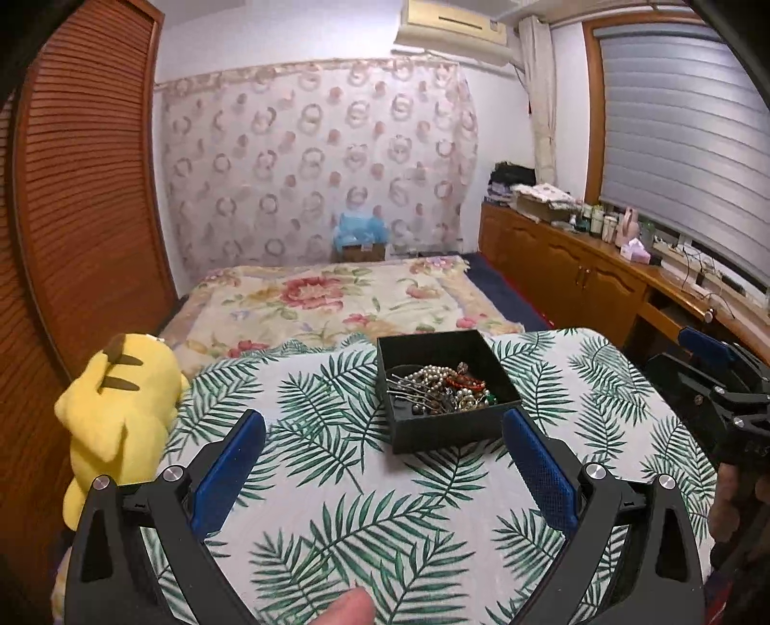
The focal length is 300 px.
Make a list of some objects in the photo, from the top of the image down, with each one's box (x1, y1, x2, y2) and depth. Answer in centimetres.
patterned curtain: [161, 58, 477, 280]; 165.7 cm
cardboard box: [516, 194, 572, 224]; 151.4 cm
wooden cabinet: [480, 205, 646, 347]; 136.2 cm
blue plastic bag: [334, 212, 388, 252]; 200.5 cm
cardboard box: [333, 244, 385, 262]; 189.6 cm
floral bedspread: [161, 257, 524, 376]; 102.1 cm
floral bedspread: [159, 329, 716, 625]; 19.9 cm
black box: [377, 330, 521, 453]; 25.4 cm

